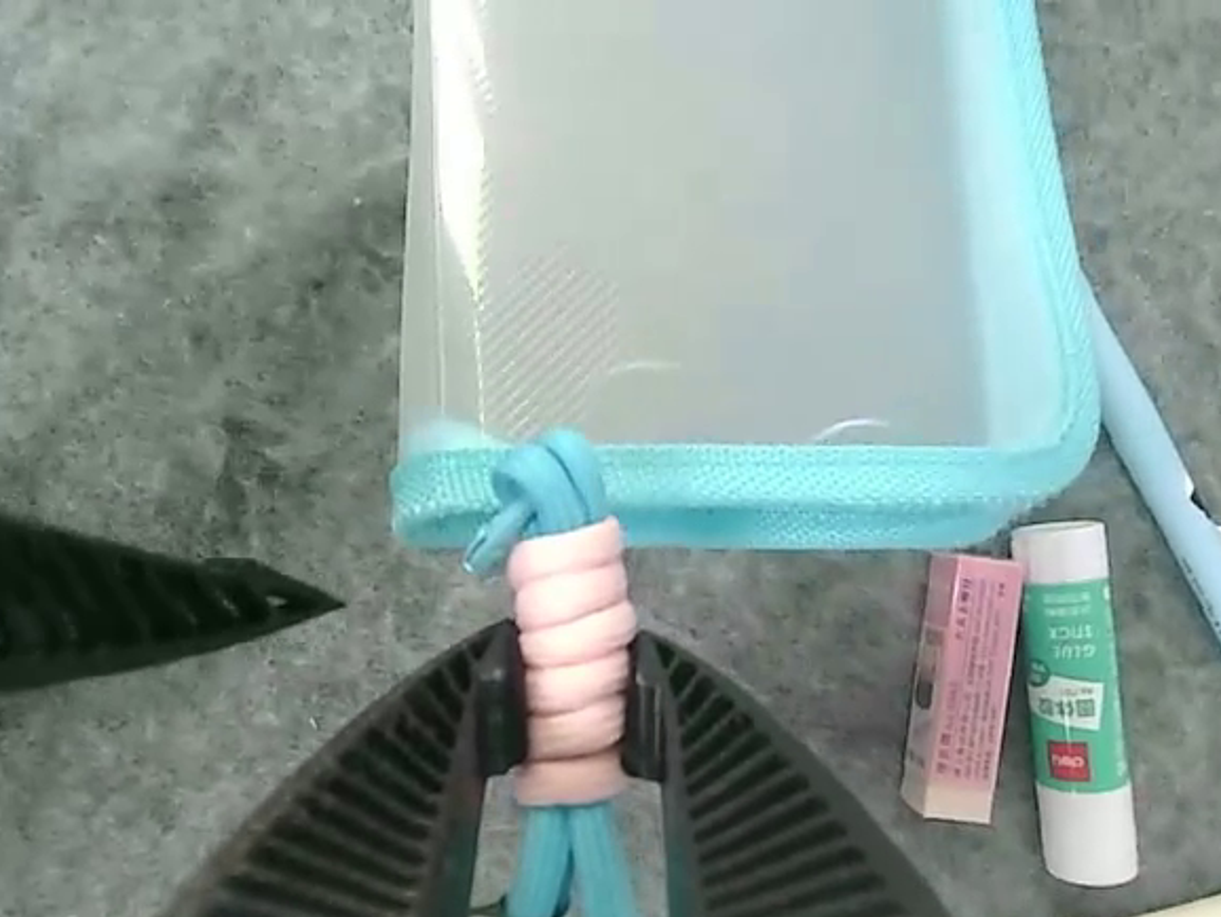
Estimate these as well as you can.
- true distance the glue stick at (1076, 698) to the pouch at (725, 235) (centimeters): 13.0
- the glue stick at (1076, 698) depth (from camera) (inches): 8.4
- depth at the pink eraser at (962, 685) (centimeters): 21.1
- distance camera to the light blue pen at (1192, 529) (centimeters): 22.3
